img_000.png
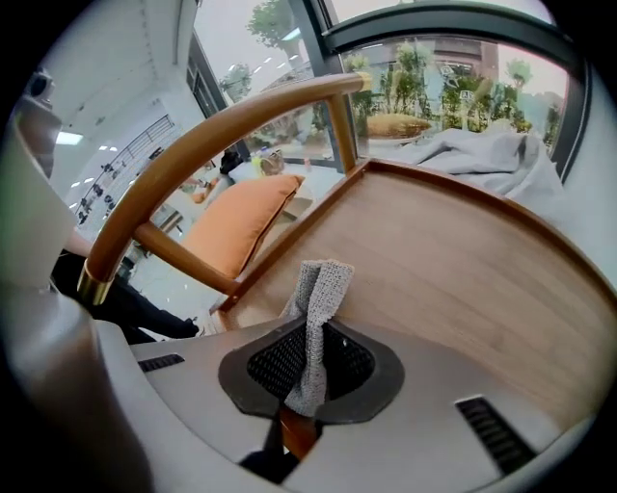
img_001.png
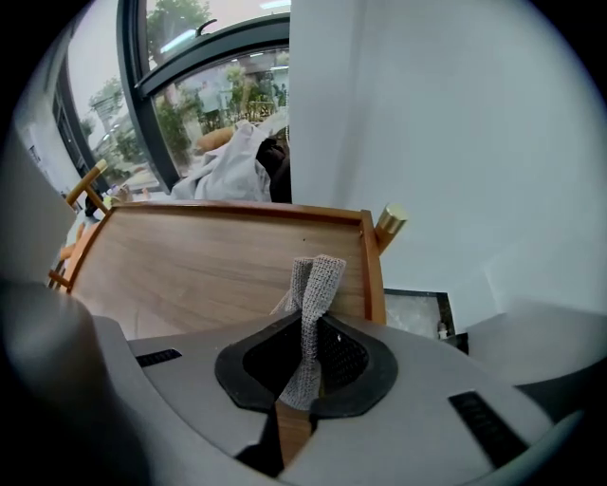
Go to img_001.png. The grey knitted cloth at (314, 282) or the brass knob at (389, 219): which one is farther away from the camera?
brass knob
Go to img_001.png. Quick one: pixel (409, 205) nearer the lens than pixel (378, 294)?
No
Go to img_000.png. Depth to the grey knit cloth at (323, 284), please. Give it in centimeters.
9.7
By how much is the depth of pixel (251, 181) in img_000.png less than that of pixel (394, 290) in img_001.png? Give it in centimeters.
12.7
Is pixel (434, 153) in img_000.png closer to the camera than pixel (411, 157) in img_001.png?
No
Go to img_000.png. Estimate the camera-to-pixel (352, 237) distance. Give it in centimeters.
14.4
